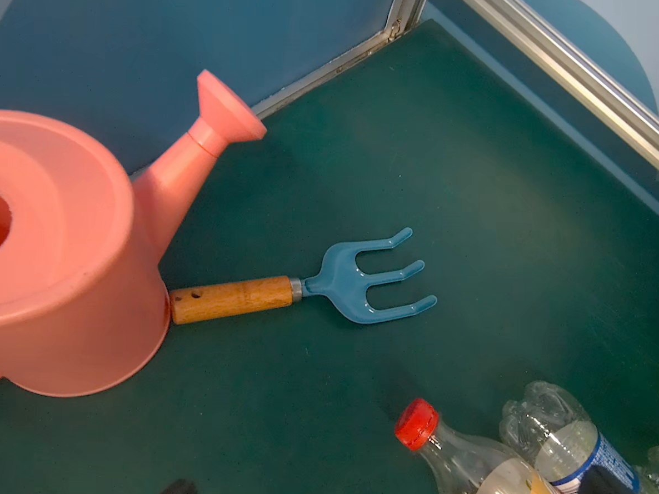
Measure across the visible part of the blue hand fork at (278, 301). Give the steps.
Actual size ≈ 19.2 cm
Edges: (183, 323), (422, 268)
Apparent size = sqrt((422 - 183)^2 + (323 - 268)^2) = 245 px
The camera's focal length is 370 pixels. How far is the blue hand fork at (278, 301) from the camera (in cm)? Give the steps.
Distance from the camera = focal length * actual size / apparent size = 370 * 19.2 / 245 = 29.0 cm
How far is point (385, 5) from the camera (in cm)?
49.4
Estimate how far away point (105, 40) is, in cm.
23.9
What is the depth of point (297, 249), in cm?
30.7
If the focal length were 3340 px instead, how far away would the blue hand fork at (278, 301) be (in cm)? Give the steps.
Distance from the camera = focal length * actual size / apparent size = 3340 * 19.2 / 245 = 261.7 cm
